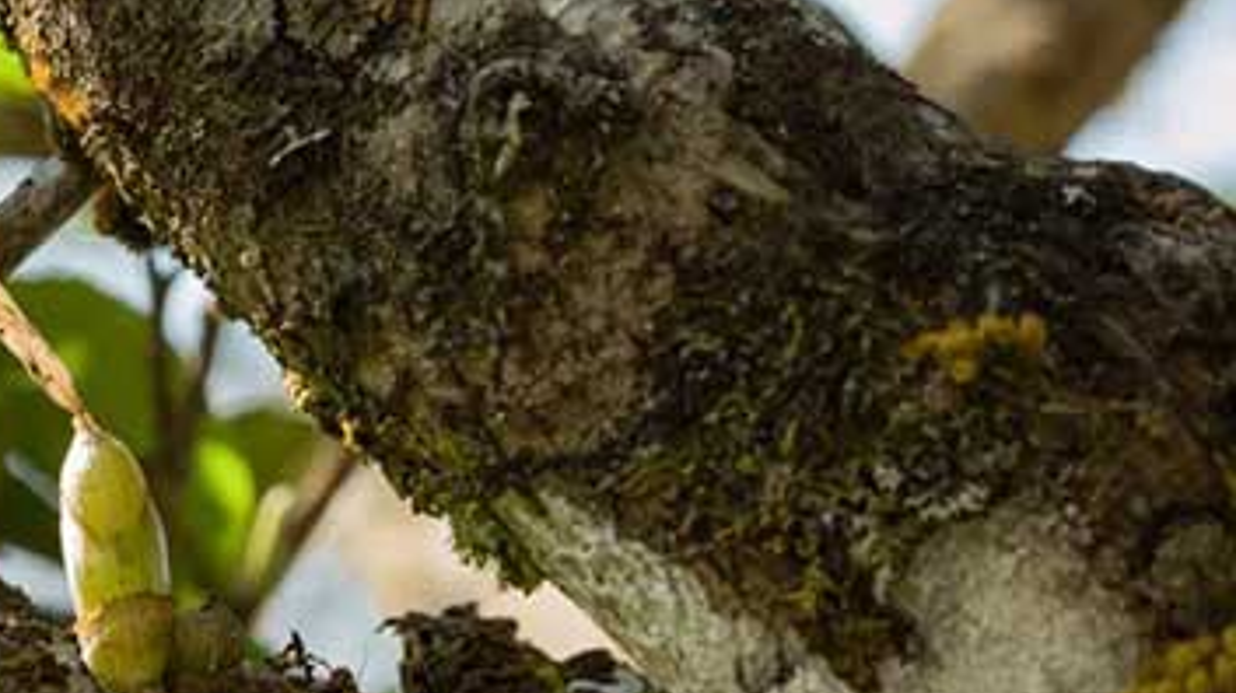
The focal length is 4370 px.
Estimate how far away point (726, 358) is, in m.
0.682
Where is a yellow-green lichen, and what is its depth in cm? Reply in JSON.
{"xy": [982, 344], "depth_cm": 66.3}
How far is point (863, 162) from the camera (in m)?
0.686
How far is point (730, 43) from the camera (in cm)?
69.9
